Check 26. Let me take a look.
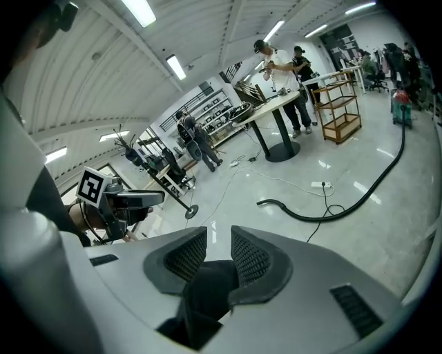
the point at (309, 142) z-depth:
1.29 metres.
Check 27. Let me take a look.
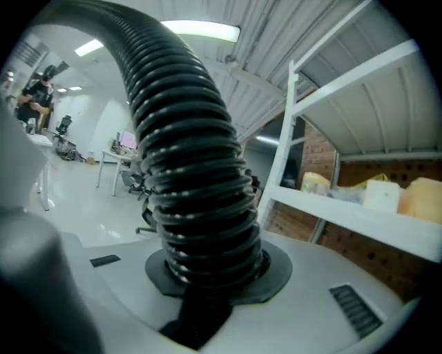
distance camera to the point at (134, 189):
1.93 metres.
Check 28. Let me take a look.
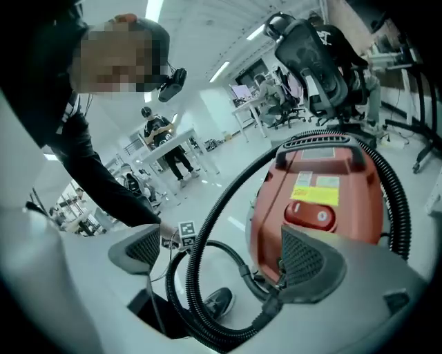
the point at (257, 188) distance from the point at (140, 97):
4.15 metres.
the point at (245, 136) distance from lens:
2.31 metres.
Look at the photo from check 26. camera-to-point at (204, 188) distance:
2.15 metres.
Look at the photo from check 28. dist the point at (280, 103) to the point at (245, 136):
1.01 metres.
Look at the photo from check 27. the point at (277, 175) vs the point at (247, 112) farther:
The point at (247, 112).
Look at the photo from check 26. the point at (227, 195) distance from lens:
1.56 metres.
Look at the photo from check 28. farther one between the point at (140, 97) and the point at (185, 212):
The point at (140, 97).
